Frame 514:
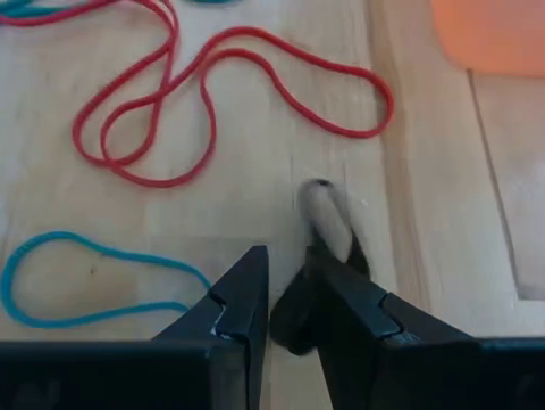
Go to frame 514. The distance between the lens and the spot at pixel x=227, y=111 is 144 mm.
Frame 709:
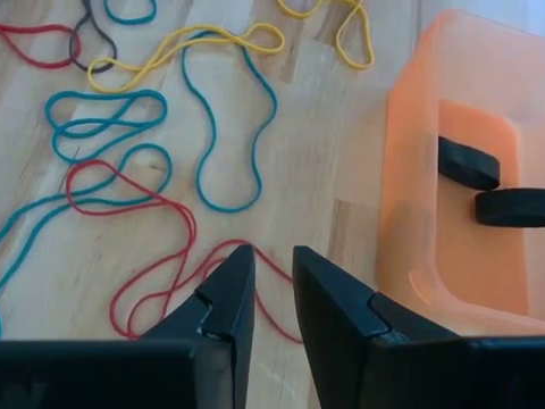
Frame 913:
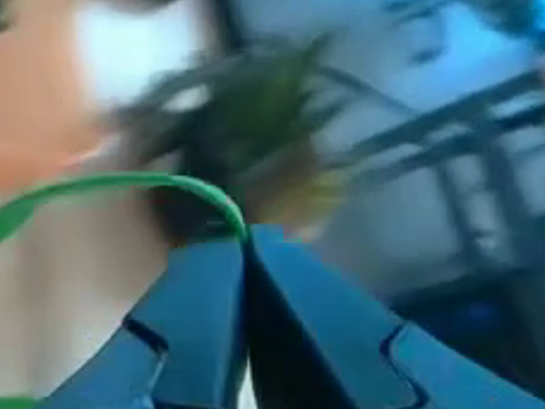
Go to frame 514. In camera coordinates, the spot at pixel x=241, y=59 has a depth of 153 mm.
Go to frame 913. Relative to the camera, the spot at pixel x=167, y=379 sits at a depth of 65 mm.
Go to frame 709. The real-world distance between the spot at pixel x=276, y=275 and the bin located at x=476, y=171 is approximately 153 mm.
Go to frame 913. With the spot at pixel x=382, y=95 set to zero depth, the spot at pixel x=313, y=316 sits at -3579 mm.
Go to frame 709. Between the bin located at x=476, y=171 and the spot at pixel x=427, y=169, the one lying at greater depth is the bin located at x=476, y=171.
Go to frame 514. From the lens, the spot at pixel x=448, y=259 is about 134 mm away.
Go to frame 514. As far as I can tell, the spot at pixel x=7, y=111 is 133 mm from the camera.
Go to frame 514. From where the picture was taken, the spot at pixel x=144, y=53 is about 148 mm away.
